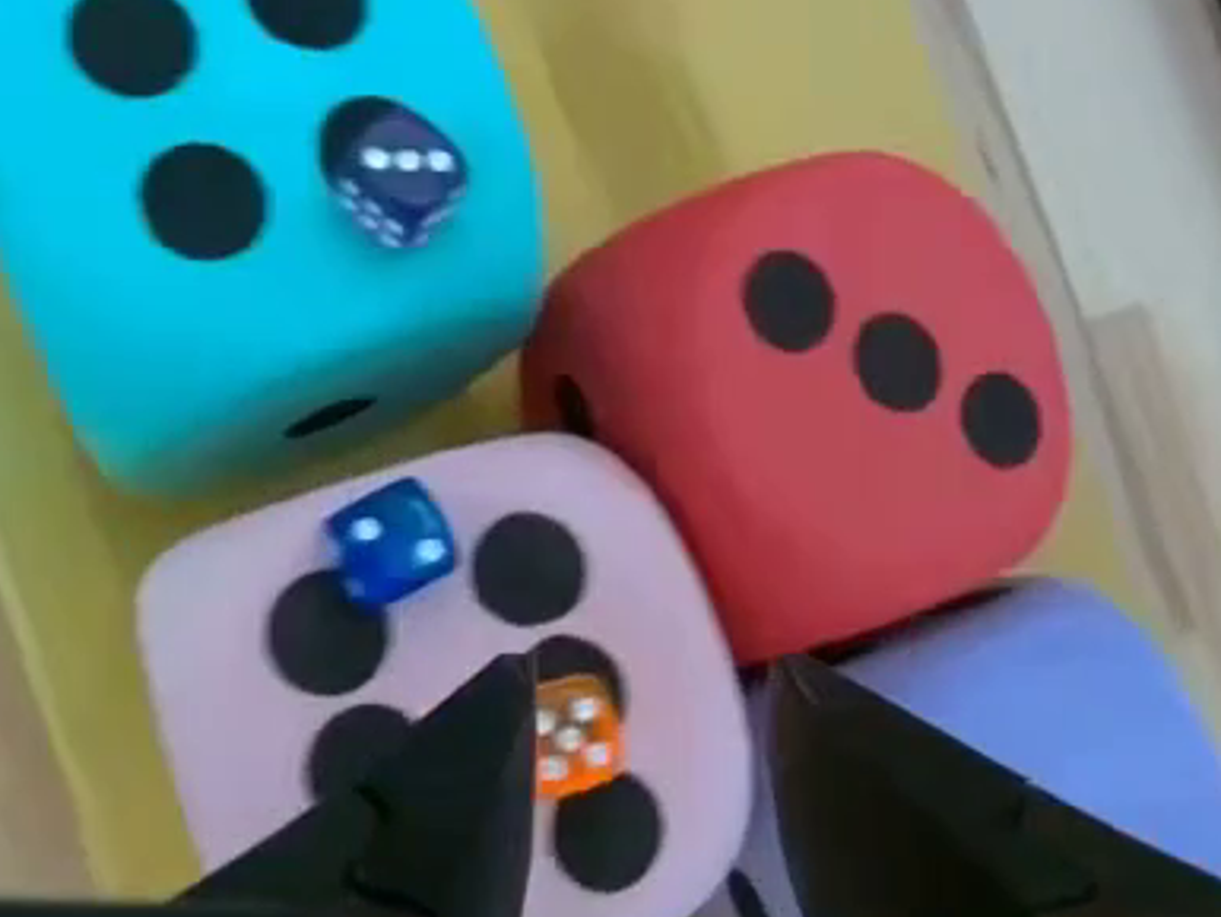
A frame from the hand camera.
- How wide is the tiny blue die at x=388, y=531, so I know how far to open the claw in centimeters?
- roughly 1.5 centimetres
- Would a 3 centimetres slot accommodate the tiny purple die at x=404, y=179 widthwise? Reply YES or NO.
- YES
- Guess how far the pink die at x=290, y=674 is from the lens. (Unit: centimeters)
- roughly 13.9 centimetres
